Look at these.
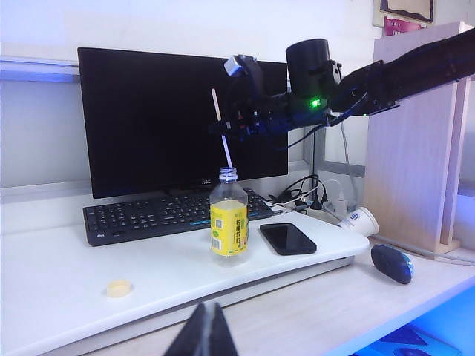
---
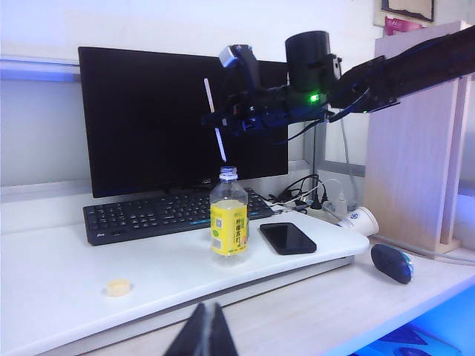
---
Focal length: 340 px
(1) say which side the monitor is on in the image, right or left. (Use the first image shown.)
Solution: Left.
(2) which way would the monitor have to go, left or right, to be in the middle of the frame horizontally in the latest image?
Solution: Right.
